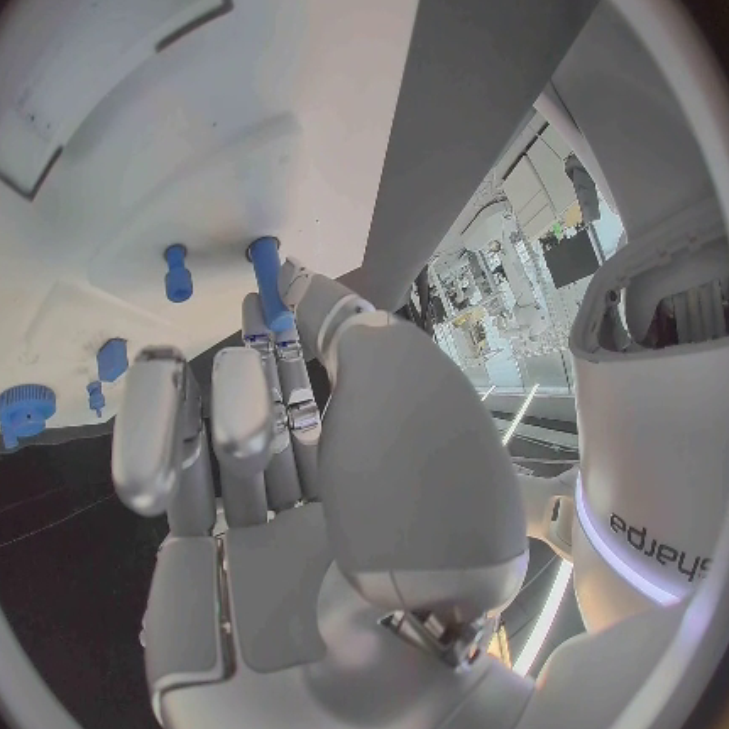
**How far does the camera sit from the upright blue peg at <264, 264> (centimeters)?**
11.1 centimeters

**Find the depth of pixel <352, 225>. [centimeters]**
16.5 centimeters

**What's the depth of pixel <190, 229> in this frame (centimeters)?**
7.8 centimeters

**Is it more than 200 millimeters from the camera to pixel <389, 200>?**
nope

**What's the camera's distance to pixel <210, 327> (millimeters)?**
172 millimeters

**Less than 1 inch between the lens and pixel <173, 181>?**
nope

